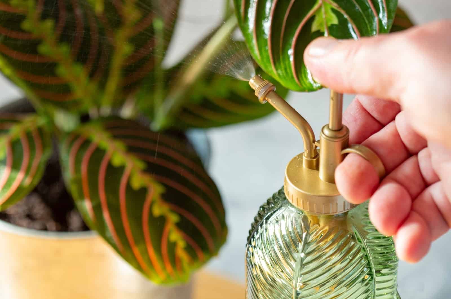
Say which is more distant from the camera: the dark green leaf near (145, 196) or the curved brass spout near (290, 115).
dark green leaf

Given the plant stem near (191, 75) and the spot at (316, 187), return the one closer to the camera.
spot at (316, 187)

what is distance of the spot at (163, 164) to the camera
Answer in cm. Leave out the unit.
42.6

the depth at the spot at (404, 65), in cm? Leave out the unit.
24.5

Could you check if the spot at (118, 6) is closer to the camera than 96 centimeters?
yes

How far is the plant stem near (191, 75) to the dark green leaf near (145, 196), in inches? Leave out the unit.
3.1

